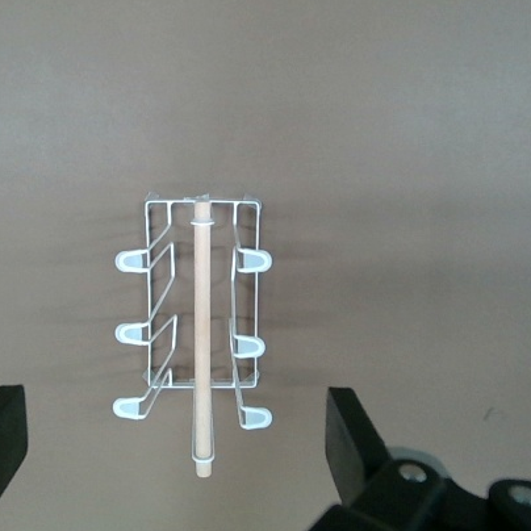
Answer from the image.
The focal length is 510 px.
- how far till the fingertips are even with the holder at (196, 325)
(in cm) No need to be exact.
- approximately 27cm
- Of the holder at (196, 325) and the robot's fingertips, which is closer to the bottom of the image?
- the robot's fingertips
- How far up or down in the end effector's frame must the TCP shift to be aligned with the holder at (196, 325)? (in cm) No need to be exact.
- down by 5cm
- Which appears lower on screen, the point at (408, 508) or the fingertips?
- the point at (408, 508)
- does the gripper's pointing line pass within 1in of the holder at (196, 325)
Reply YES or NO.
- NO
